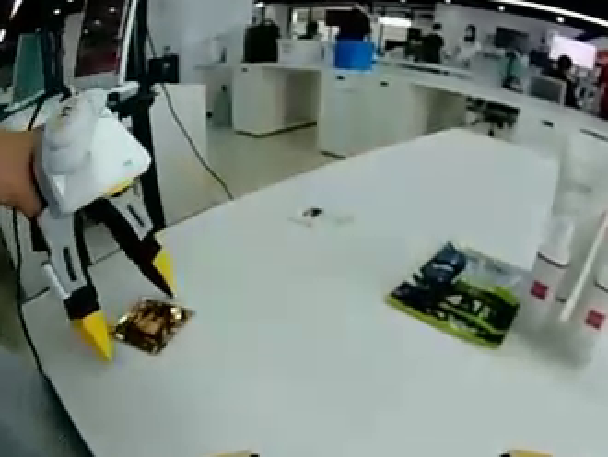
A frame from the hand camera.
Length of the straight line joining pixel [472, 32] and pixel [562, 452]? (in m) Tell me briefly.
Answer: The distance is about 5.80 m.
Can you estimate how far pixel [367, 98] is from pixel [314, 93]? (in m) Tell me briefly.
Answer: That's roughly 1.18 m.
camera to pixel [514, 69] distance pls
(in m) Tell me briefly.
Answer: It's 4.04 m away.
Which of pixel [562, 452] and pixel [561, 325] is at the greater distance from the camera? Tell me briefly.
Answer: Pixel [561, 325], it's more distant.
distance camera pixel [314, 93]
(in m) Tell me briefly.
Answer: About 3.80 m from the camera.
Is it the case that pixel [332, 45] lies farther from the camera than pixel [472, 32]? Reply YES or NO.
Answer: NO.
